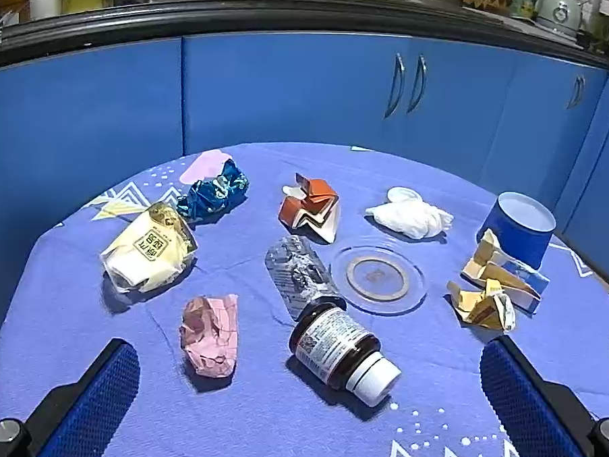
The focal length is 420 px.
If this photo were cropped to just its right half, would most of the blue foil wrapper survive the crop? no
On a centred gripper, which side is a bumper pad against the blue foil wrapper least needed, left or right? right
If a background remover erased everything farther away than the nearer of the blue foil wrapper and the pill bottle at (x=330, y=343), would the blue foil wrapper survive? no
